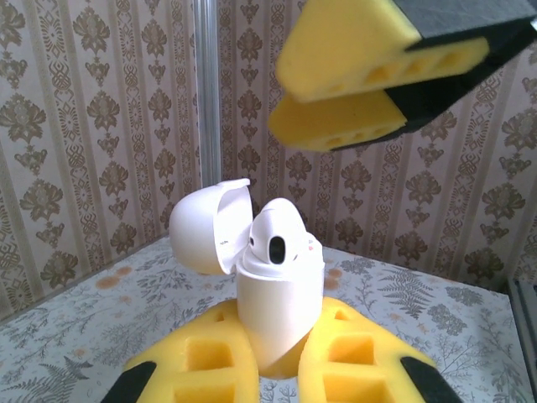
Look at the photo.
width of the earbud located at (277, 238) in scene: 0.014 meters.
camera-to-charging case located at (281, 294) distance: 0.068 meters.
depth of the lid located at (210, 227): 0.070 meters.
